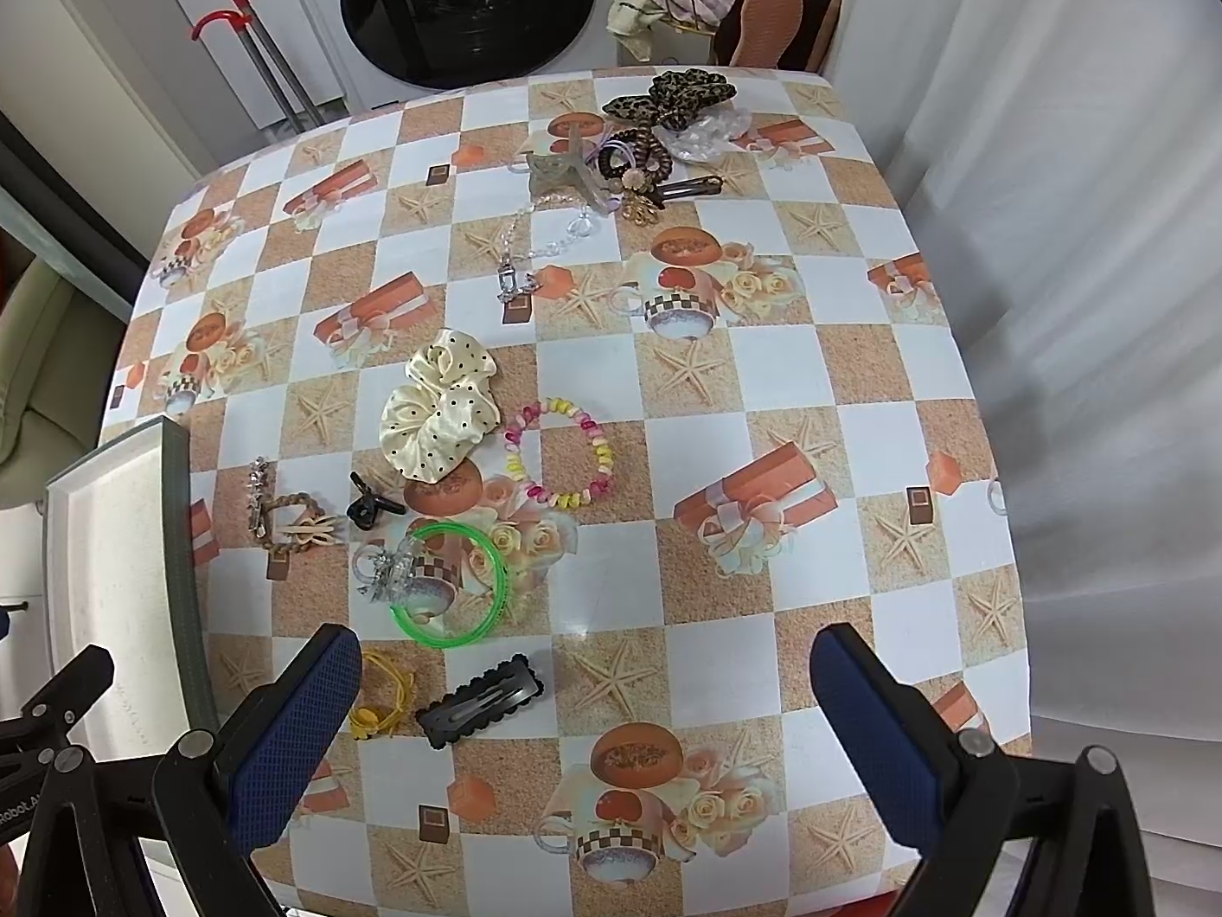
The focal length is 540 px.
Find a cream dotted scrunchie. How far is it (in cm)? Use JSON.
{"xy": [436, 416], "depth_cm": 30.6}
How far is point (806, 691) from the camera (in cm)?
28.4
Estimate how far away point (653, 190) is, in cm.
38.4
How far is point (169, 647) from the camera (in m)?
0.311
